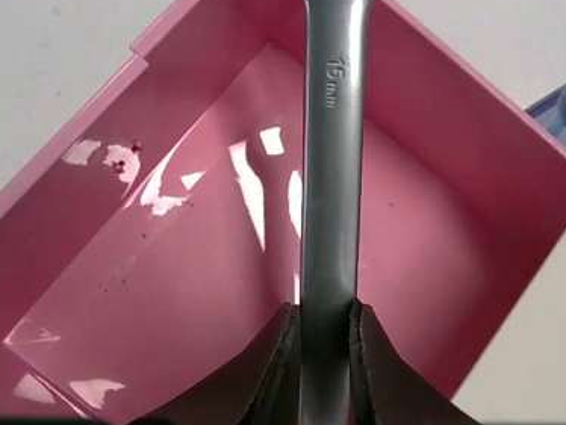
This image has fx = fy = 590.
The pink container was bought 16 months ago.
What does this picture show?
A dark gripper holds a shiny metal tool over an open pink container with a few dark specks in it, on a pale surface.
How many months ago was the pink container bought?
It was bought 16 months ago.
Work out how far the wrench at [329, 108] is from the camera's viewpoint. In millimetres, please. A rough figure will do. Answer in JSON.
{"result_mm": 132}
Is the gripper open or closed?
Closed on an object
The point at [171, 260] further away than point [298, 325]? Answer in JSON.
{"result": true}
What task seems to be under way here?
The robot seems to be putting a tool into a container or taking it out.
